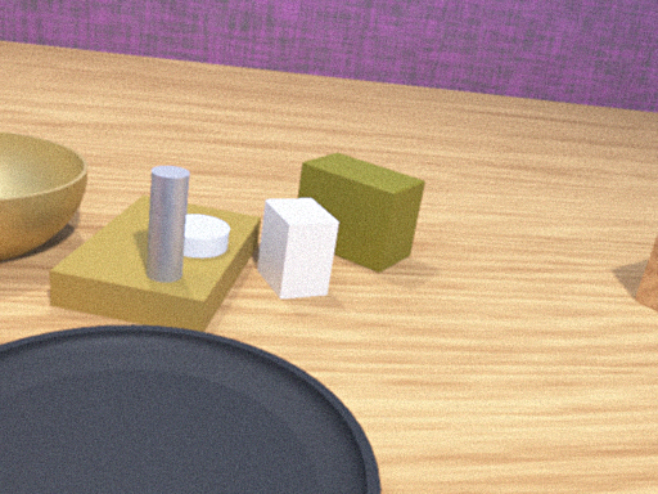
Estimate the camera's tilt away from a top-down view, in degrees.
Roughly 67 degrees.
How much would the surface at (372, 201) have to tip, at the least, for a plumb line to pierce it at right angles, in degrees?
Roughly 90 degrees.
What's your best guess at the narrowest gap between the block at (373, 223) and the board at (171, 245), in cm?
Roughly 2.7 cm.
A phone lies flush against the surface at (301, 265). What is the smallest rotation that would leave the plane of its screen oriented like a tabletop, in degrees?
Roughly 90 degrees.
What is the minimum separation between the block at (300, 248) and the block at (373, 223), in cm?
Roughly 3.0 cm.
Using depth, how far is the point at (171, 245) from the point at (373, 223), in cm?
Roughly 13.6 cm.
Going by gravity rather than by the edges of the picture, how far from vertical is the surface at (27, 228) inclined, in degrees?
Roughly 21 degrees.
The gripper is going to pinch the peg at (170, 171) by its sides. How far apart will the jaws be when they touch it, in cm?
Roughly 1.7 cm.
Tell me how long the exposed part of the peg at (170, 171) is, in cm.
Roughly 5.3 cm.
